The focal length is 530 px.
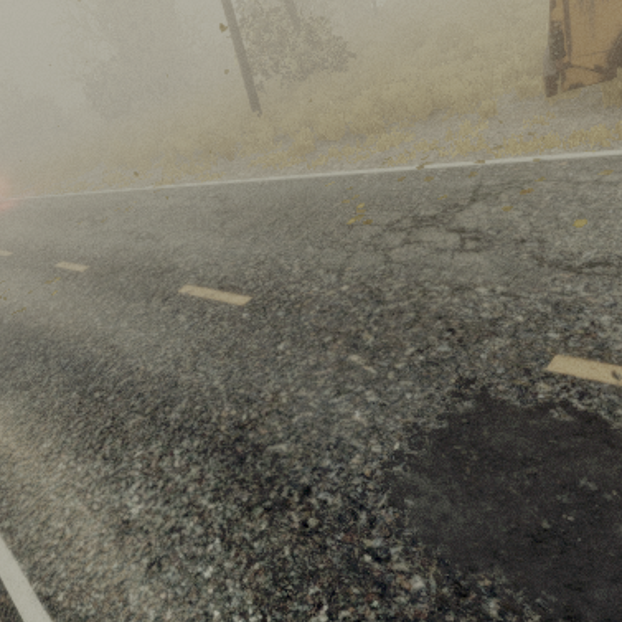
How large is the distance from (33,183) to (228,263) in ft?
71.0

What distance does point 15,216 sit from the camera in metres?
17.8

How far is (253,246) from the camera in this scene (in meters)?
7.74

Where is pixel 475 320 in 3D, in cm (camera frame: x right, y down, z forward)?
(137, 10, 464)

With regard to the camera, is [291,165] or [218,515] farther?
[291,165]

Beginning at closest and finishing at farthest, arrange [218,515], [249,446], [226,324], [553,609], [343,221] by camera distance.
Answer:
[553,609], [218,515], [249,446], [226,324], [343,221]

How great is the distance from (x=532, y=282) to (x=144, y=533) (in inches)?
152

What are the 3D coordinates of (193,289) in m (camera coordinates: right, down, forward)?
(-1.65, -0.29, 7.22)

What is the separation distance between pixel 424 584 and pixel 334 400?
1.72 metres

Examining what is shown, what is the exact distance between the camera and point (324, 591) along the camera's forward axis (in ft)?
10.2

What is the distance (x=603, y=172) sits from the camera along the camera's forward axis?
608cm

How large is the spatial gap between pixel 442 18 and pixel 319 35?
3598 mm

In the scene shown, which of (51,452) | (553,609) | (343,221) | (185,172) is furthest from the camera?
(185,172)

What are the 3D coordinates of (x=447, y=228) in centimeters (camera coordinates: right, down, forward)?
(150, -91, 619)

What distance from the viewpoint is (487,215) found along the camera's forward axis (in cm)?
615

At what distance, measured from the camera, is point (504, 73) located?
35.0 ft

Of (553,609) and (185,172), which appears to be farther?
(185,172)

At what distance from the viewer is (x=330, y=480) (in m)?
3.74

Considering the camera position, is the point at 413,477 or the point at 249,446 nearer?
the point at 413,477

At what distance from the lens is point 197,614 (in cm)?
325

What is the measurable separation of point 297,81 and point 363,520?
16.3m

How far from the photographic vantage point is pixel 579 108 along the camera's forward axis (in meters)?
8.31

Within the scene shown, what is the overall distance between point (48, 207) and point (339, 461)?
54.6ft
